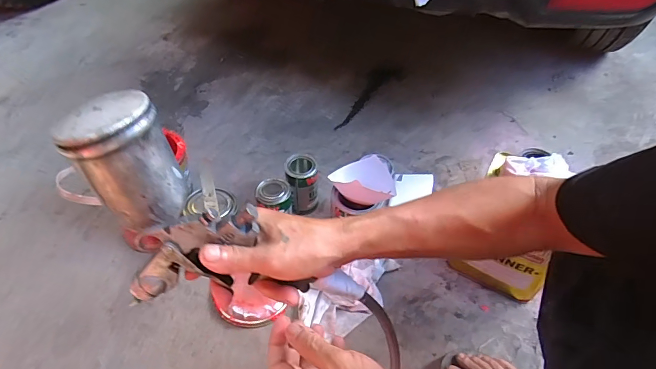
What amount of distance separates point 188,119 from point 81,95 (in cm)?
35.2

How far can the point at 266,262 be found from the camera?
1.054 ft

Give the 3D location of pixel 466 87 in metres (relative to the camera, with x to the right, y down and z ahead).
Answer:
(0.447, -0.314, 1.277)

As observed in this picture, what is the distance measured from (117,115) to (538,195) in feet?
1.260

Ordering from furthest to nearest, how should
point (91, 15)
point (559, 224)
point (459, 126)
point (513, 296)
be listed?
point (91, 15)
point (459, 126)
point (513, 296)
point (559, 224)

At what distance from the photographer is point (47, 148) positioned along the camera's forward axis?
0.936 meters

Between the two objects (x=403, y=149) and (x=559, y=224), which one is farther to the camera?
(x=403, y=149)

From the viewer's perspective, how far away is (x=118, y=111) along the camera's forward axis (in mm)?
291

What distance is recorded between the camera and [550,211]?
14.86 inches

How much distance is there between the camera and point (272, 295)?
1.194ft

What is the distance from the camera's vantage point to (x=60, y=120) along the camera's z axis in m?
1.046

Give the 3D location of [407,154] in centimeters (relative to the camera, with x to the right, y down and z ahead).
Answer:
(20.9, -7.9, 103.8)

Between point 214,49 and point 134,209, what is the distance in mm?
1142

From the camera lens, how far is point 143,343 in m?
0.669

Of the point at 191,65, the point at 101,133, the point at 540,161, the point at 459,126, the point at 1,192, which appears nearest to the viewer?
the point at 101,133

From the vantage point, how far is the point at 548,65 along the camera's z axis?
1.333m

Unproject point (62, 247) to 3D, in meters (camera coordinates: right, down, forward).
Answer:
(-0.557, 0.132, 0.767)

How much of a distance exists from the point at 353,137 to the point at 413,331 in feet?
1.795

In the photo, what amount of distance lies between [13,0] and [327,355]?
1810mm

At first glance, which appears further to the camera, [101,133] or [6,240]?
[6,240]

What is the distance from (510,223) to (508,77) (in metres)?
1.080

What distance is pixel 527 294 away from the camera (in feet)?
2.436

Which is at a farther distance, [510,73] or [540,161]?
[510,73]
